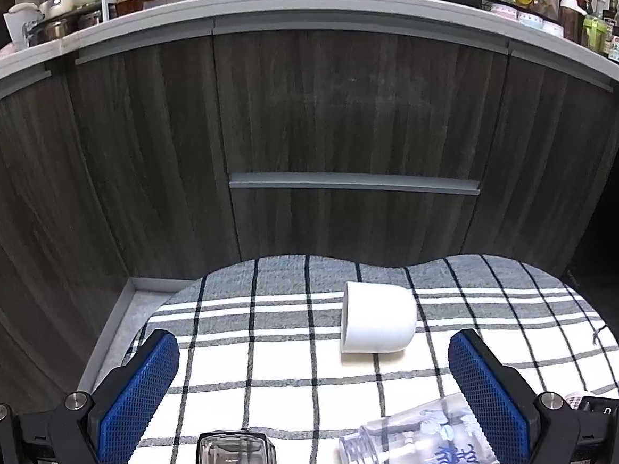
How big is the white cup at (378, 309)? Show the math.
Real size ≈ 6.3 cm
Endpoints: (377, 352), (380, 284)
Size in pixels = √((380 − 377)² + (352 − 284)²) = 68 px
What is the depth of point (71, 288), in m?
0.633
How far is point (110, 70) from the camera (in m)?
0.539
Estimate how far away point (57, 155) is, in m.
0.557
